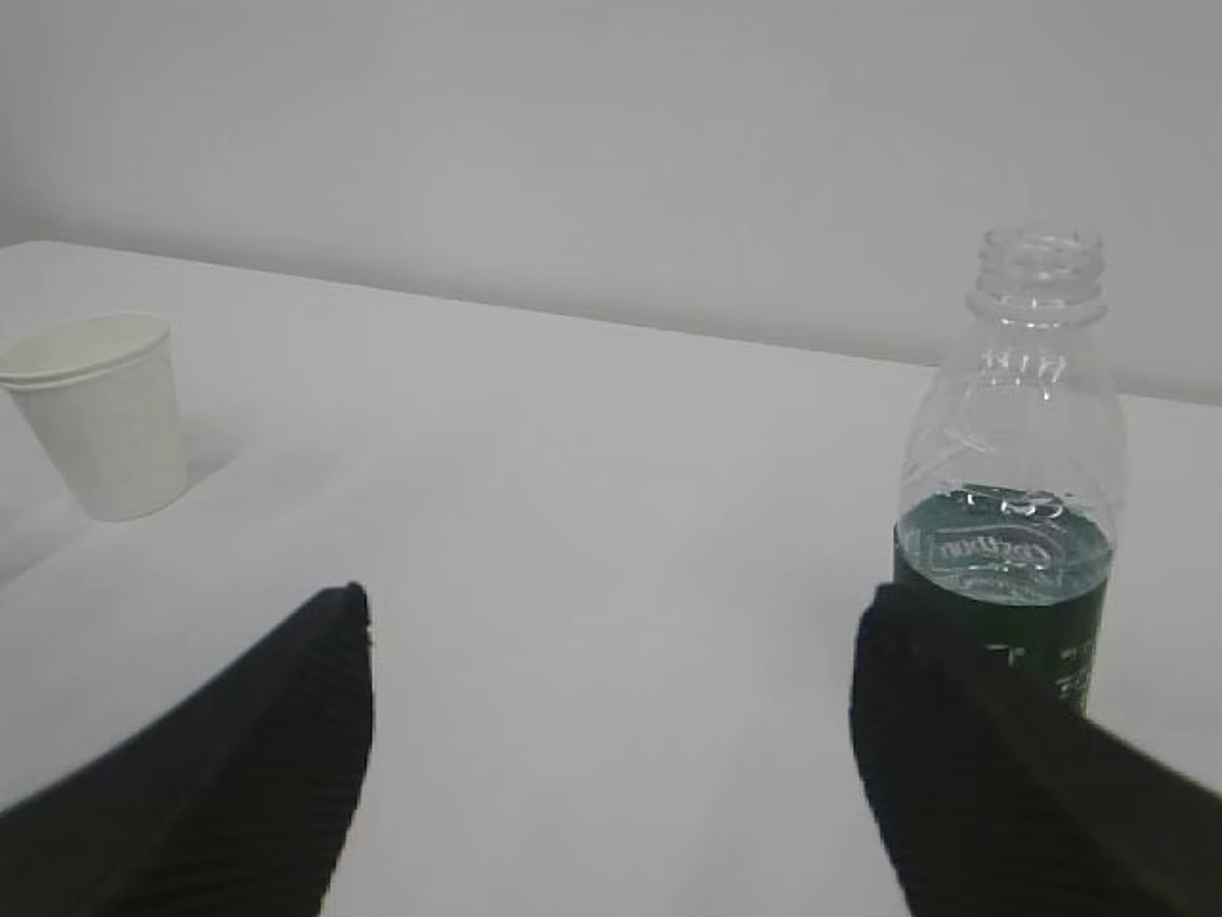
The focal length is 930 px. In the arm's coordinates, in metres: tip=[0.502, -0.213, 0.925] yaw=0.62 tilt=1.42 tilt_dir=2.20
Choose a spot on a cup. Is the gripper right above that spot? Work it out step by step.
Cup: at (98, 417)
Spot straight below the gripper: below the picture
Offset right in the picture ≈ -0.226 m
Offset up in the picture ≈ 0.273 m
Picture right, in the arm's axes = (cos(yaw), sin(yaw)) = (cos(0.62), sin(0.62)) = (0.814, 0.581)
Picture up, in the arm's axes = (-sin(yaw), cos(yaw)) = (-0.581, 0.814)
Move = offset right × picture right + offset up × picture up = -0.226 × (0.814, 0.581) + 0.273 × (-0.581, 0.814) = (-0.343, 0.091) m
Goal = tip + move = (0.502, -0.213) + (-0.343, 0.091) = (0.159, -0.122) m
Length of the move = √((-0.343)² + 0.091²) = 0.355 m
Lined up (within 0.02 m)? 0.355 ≥ 0.02, so no
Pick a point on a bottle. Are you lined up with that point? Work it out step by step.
Bottle: at (1014, 514)
Spot straight below the gripper: below the picture
Offset right in the picture ≈ 0.107 m
Offset up in the picture ≈ 0.104 m
Picture right, in the arm's axes = (cos(yaw), sin(yaw)) = (cos(0.62), sin(0.62)) = (0.814, 0.581)
Picture up, in the arm's axes = (-sin(yaw), cos(yaw)) = (-0.581, 0.814)
Move = offset right × picture right + offset up × picture up = 0.107 × (0.814, 0.581) + 0.104 × (-0.581, 0.814) = (0.027, 0.147) m
Goal = tip + move = (0.502, -0.213) + (0.027, 0.147) = (0.529, -0.066) m
Length of the move = √(0.027² + 0.147²) = 0.149 m
Lined up (within 0.02 m)? 0.149 ≥ 0.02, so no
